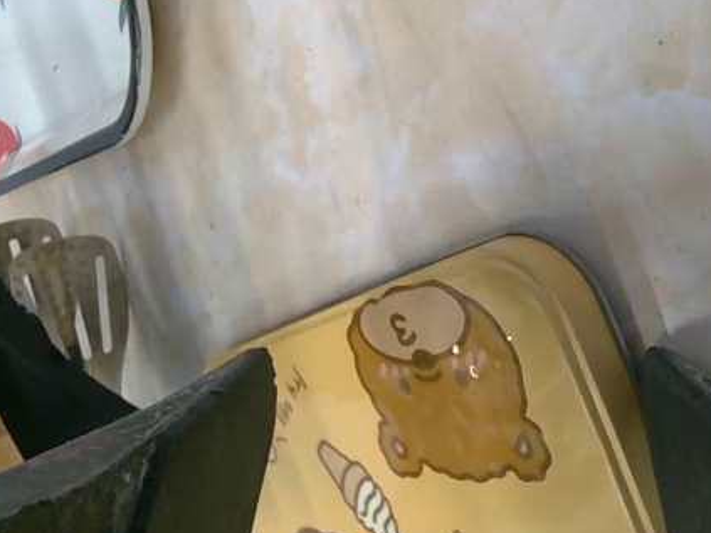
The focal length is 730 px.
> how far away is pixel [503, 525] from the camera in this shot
17.0 cm
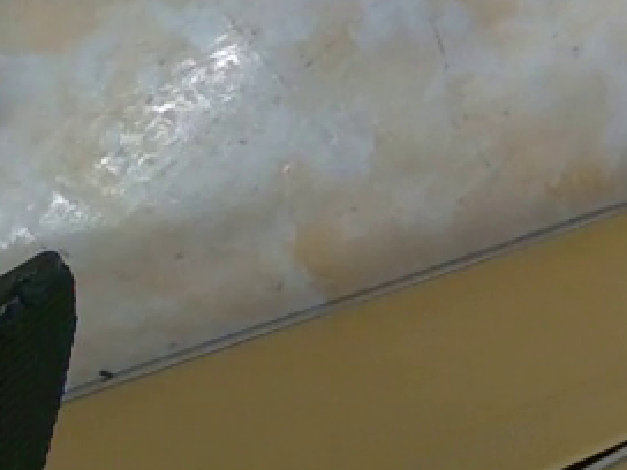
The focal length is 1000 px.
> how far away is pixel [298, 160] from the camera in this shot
19.3 cm
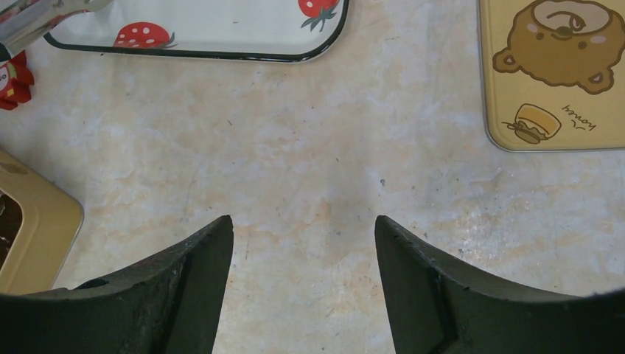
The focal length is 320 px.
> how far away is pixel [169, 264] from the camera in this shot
8.8 cm
